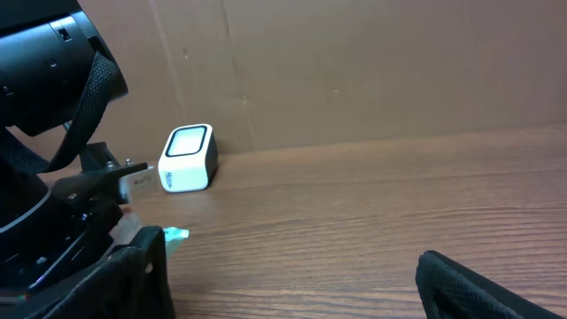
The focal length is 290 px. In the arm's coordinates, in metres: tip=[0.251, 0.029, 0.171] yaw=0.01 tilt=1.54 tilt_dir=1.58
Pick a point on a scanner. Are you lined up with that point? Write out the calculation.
Scanner: pixel (189, 159)
Spot straight below the gripper: below the image
Gap right in the image ≈ -0.186 m
Gap up in the image ≈ 0.385 m
Image right, in the arm's axes = (cos(yaw), sin(yaw)) = (cos(0.01), sin(0.01)) = (1.000, 0.010)
Image up, in the arm's axes = (-sin(yaw), cos(yaw)) = (-0.010, 1.000)
Move = gap right · image right + gap up · image up = -0.186 · (1.000, 0.010) + 0.385 · (-0.010, 1.000) = (-0.190, 0.383) m
Target = tip + move = (0.251, 0.029) + (-0.190, 0.383) = (0.061, 0.412) m
Distance to move = √((-0.190)² + 0.383²) = 0.428 m
Lined up (within 0.02 m)? 0.428 ≥ 0.02, so no
